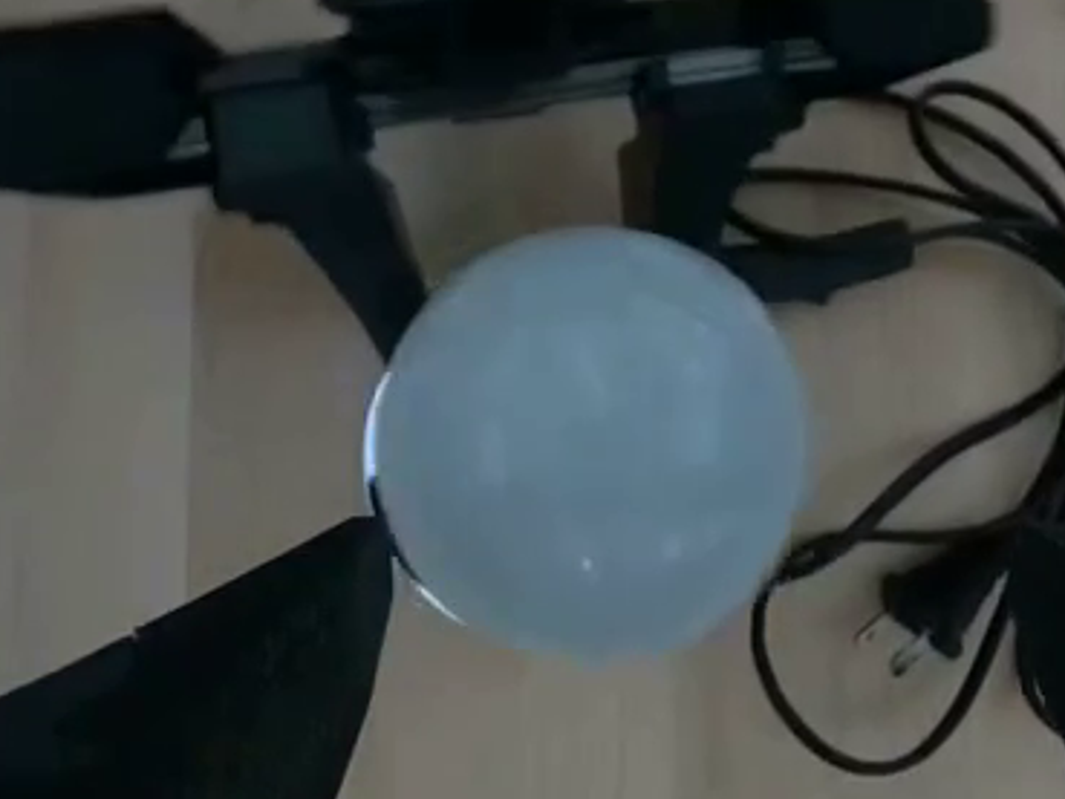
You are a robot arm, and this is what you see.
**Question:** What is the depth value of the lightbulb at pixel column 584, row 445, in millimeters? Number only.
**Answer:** 116

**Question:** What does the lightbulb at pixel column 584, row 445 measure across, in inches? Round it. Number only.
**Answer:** 2

